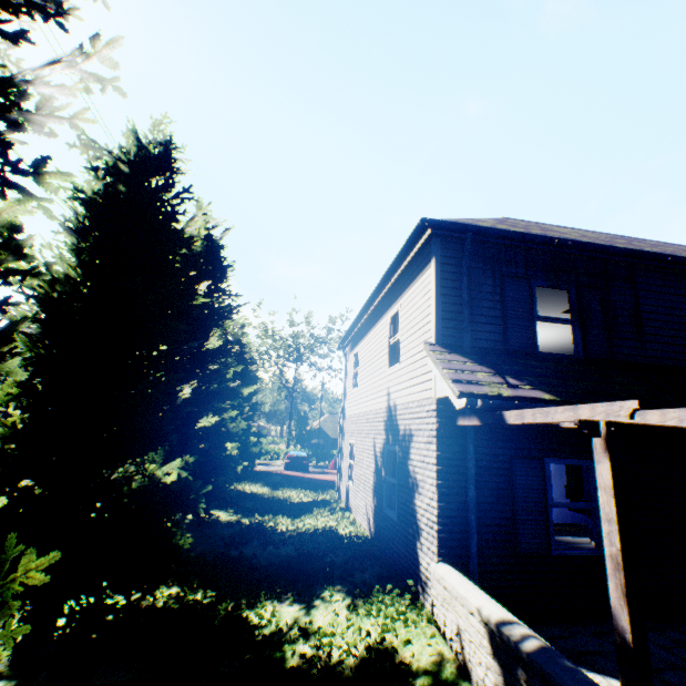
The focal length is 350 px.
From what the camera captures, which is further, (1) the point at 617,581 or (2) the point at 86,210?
(2) the point at 86,210

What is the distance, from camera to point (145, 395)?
713cm

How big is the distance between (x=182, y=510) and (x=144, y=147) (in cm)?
791

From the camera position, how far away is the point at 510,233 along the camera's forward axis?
706 cm

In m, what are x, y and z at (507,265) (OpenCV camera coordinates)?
(3.40, -1.61, 7.39)

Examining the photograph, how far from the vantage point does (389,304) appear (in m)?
10.1

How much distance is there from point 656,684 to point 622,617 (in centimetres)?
290

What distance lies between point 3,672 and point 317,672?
5.60m

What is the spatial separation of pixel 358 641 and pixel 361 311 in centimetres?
863

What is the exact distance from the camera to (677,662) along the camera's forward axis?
4.94m

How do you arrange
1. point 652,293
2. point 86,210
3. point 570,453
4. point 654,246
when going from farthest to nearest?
point 654,246
point 652,293
point 86,210
point 570,453

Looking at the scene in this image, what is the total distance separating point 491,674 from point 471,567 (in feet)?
5.66

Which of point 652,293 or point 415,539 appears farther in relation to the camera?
point 652,293

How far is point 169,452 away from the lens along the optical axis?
1229 centimetres

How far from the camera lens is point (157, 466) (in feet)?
29.6

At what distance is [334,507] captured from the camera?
12477 mm

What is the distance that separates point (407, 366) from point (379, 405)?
2.42 metres

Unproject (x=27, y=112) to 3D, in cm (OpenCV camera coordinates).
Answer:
(-334, -244, 371)

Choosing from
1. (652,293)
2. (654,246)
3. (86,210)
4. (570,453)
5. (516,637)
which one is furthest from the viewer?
(654,246)

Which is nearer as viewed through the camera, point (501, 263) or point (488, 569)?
point (488, 569)

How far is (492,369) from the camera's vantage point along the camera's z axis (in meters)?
6.08

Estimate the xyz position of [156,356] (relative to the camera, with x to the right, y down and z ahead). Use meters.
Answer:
(-3.80, 0.27, 7.20)

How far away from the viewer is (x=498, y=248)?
293 inches
